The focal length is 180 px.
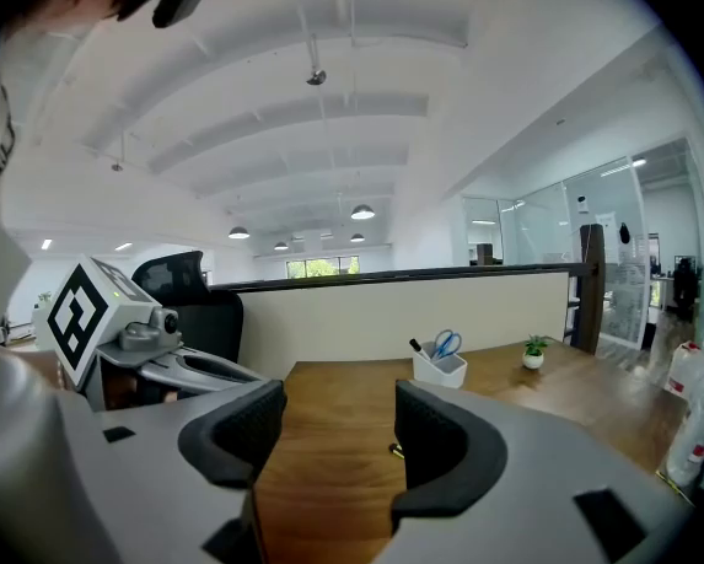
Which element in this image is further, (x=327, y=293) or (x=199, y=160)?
(x=199, y=160)

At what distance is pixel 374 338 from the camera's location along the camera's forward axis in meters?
0.595

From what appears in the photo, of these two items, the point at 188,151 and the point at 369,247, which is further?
the point at 369,247

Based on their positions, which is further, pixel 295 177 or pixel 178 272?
pixel 295 177

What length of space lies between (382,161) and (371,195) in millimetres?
1358

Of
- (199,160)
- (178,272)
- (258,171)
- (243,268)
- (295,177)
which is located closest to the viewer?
(178,272)

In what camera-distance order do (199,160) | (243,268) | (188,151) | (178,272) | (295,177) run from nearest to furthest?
(178,272) → (188,151) → (199,160) → (295,177) → (243,268)

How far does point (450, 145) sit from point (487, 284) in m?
2.642

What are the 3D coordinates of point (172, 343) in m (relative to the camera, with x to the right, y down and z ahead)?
(-0.160, 0.054, 0.119)

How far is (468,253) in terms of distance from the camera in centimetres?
309.6

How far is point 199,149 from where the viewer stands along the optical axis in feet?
7.924

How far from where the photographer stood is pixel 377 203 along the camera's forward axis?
5.442m

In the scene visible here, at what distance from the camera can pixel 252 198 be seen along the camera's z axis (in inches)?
175.06

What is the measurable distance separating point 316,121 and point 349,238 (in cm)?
369.5

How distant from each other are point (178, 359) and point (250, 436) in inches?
4.27

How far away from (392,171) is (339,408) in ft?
15.784

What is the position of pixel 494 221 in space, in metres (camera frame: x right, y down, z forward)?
(2.829, -1.210, 3.152)

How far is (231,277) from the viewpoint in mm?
5110

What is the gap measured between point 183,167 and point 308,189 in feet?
9.836

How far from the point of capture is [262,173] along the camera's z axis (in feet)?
11.892

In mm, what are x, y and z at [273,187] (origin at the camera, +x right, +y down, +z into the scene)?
(-1929, -2395, 4155)

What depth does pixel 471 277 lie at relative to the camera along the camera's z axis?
1.985 ft

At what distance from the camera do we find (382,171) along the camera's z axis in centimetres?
406.7
